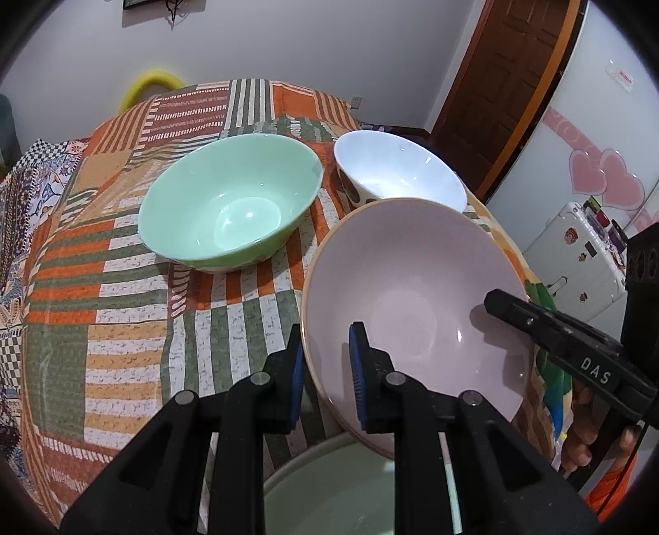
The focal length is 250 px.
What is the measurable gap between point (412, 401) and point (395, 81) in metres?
1.963

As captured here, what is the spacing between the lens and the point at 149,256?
17.3 cm

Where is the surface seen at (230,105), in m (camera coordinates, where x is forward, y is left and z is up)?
(0.436, 0.216, 0.346)

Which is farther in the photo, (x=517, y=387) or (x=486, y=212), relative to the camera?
(x=486, y=212)

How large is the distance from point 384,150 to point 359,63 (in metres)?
1.476

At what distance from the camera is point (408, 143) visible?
0.264 m

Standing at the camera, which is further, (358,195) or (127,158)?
(127,158)

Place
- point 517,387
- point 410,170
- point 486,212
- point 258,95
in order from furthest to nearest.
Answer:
point 258,95, point 486,212, point 410,170, point 517,387

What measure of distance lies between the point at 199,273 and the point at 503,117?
1.988m

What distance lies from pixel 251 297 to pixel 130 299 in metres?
0.107

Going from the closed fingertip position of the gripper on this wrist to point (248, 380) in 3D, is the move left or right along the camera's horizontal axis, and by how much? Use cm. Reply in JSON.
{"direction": "left", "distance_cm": 2.7}

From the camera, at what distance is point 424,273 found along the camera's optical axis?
0.554ft

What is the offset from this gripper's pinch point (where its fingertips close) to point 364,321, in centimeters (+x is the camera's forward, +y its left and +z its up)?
(1.8, -2.1, 0.2)

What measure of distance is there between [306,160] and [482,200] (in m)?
1.289

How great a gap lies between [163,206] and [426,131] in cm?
235.9

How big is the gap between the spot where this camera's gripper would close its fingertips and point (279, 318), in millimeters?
36

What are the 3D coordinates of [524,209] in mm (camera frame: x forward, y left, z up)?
(938, -939, 276)

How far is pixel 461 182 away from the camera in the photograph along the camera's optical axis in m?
0.235

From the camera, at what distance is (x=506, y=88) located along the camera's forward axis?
3.614 feet

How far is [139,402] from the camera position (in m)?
0.112

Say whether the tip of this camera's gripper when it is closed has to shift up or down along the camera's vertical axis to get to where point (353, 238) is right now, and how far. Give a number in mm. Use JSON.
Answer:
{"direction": "up", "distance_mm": 50}

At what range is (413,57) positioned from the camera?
126.7 cm

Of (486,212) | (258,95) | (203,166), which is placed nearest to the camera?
(203,166)

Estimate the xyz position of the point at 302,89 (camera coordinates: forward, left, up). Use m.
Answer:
(0.536, 0.072, 0.455)

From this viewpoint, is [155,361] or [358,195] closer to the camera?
[155,361]

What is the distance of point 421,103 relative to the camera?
169.1 centimetres

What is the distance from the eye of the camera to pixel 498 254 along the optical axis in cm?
15.3
